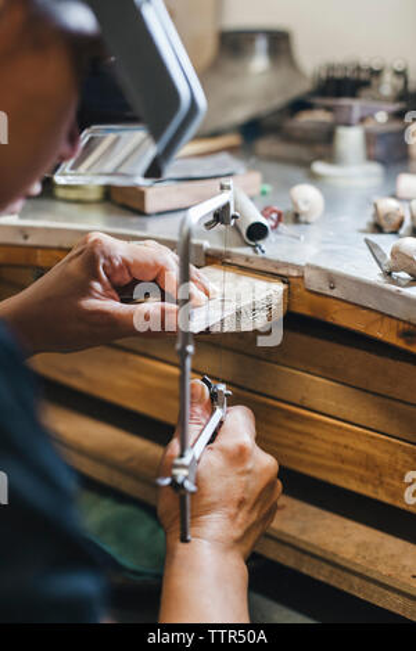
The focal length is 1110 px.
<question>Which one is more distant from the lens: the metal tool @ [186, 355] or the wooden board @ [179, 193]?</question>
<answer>the wooden board</answer>
